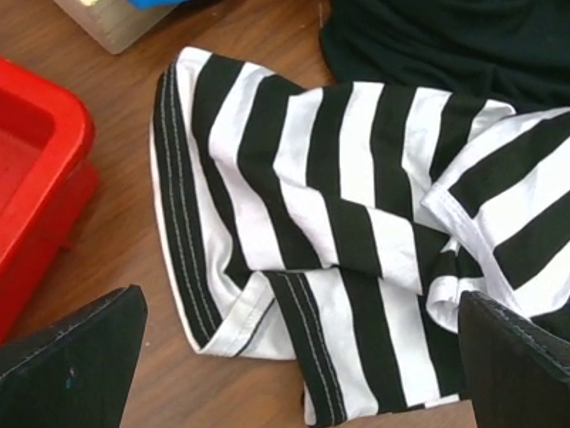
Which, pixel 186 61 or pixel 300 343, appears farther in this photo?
pixel 186 61

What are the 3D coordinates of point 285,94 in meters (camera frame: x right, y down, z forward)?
(0.000, -0.063, 0.294)

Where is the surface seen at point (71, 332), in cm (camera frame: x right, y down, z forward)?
(-4.1, 2.3, 11.2)

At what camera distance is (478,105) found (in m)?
0.297

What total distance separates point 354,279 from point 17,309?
171 millimetres

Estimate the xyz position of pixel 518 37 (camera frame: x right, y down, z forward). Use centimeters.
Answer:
(13.5, -10.2, 30.9)

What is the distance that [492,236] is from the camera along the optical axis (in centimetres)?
23.8

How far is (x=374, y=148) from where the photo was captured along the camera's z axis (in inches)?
12.00

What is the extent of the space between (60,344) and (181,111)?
0.226 metres

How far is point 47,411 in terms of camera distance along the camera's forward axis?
10.0 centimetres

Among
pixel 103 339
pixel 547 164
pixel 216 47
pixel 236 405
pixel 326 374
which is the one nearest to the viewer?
pixel 103 339

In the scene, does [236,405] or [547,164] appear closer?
[547,164]

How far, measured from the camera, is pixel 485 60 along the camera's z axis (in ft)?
1.017

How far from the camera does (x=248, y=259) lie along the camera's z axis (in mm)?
292

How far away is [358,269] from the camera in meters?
0.270

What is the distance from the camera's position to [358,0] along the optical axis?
303mm

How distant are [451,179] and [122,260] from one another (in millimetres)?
180

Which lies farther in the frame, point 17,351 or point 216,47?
point 216,47

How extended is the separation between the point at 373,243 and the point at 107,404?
164 mm

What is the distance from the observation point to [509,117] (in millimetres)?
267

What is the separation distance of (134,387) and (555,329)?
0.208 meters

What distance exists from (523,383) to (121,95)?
0.960ft

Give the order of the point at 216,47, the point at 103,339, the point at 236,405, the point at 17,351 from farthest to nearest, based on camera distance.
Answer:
1. the point at 216,47
2. the point at 236,405
3. the point at 103,339
4. the point at 17,351
